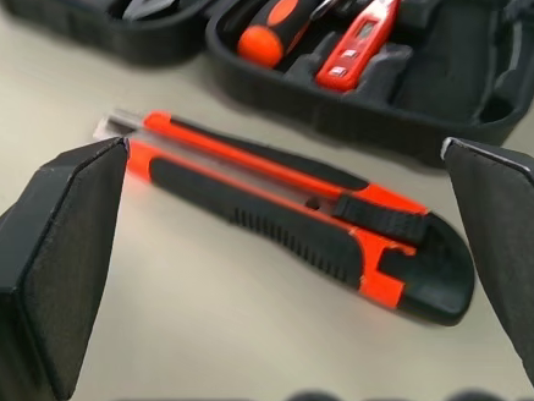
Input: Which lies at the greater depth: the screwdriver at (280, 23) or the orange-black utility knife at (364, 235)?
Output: The screwdriver
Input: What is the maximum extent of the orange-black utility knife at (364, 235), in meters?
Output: 0.136m
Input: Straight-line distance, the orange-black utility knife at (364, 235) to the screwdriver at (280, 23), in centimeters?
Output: 11.1cm
